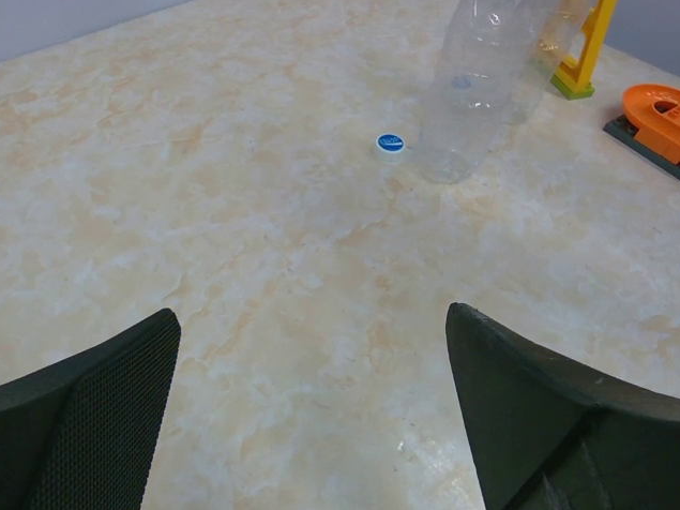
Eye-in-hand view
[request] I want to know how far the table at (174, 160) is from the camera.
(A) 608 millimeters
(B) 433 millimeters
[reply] B
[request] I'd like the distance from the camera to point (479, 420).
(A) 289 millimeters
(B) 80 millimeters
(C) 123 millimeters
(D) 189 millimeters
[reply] C
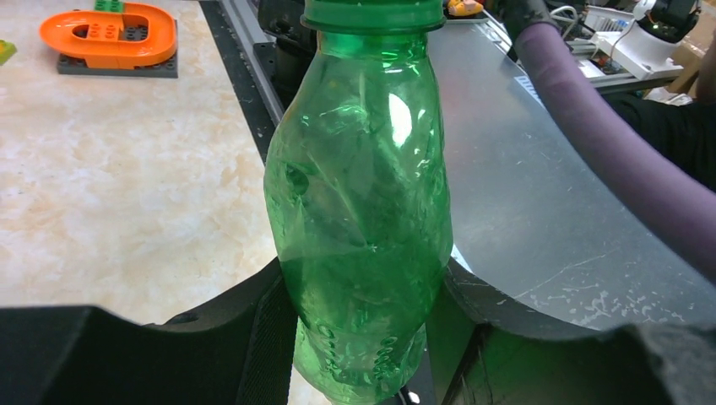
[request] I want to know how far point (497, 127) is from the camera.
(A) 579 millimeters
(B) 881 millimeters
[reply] A
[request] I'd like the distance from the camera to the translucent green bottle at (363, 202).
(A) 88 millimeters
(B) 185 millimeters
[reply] A
